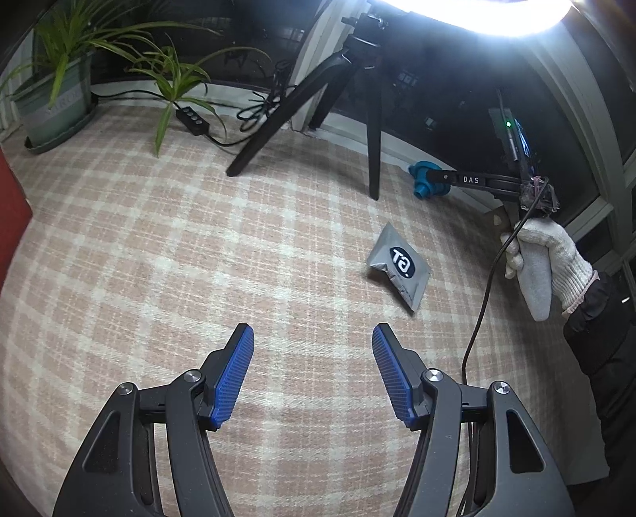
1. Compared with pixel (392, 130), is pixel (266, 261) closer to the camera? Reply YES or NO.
YES
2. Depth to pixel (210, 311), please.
16.2 centimeters
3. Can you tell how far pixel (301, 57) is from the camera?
24.7 centimeters
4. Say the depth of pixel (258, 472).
11.5 centimeters
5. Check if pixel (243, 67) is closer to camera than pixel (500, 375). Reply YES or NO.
NO
